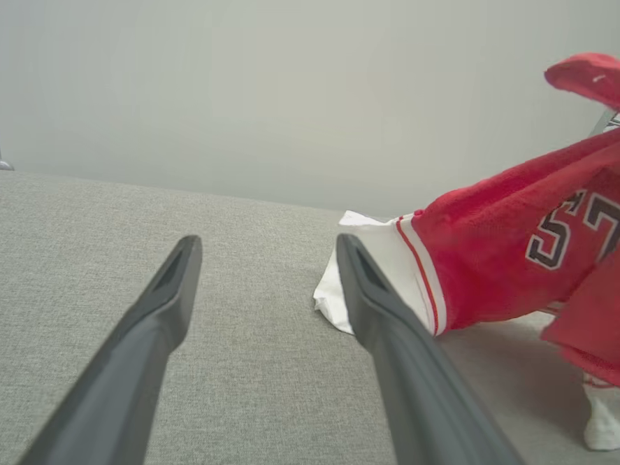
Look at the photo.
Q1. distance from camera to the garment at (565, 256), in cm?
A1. 24.8

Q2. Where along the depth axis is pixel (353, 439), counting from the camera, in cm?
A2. 22.4

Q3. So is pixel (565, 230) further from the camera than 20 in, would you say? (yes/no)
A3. No

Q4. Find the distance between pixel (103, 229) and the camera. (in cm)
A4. 30.8

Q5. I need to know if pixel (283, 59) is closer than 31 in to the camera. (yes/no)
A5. Yes

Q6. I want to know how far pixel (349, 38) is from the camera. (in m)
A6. 0.579

